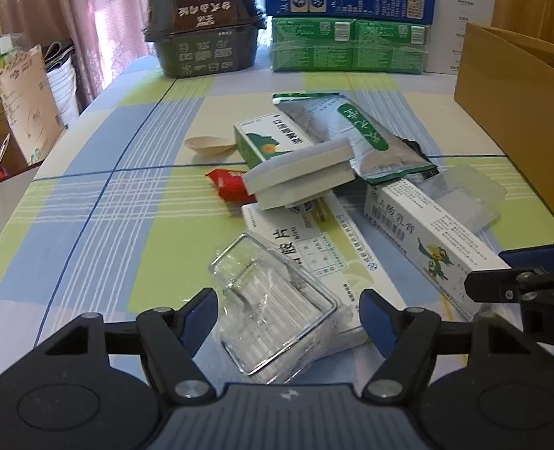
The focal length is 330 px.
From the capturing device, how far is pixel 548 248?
0.14 metres

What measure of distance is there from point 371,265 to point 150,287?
0.493 ft

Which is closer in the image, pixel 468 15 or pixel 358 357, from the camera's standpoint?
pixel 358 357

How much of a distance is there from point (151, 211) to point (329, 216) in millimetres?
156

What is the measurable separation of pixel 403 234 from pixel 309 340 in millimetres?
117

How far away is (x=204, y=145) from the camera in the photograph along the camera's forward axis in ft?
1.06

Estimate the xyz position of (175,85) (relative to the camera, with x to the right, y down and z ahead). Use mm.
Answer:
(-169, -227, 489)

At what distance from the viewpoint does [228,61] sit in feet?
1.62

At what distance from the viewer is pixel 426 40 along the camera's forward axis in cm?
44.8

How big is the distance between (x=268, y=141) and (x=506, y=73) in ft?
0.96

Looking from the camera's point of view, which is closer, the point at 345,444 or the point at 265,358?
the point at 345,444

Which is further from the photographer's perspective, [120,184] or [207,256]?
[120,184]

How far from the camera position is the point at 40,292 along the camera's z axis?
214 millimetres

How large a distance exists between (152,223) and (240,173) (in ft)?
0.28

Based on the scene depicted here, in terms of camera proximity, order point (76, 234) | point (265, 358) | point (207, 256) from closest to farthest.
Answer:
1. point (265, 358)
2. point (207, 256)
3. point (76, 234)

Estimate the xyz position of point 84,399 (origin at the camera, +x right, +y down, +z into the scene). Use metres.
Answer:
(-0.039, 0.035, 0.052)

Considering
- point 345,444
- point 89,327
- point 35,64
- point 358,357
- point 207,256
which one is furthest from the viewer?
point 35,64

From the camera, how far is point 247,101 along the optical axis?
42.6 centimetres

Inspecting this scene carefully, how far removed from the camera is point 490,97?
1.089 feet

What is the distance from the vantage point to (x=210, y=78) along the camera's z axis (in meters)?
0.50

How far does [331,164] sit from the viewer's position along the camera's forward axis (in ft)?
0.64

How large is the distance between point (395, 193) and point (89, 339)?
8.17 inches

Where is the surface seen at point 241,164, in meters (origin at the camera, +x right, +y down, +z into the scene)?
(-0.035, -0.060, 0.323)
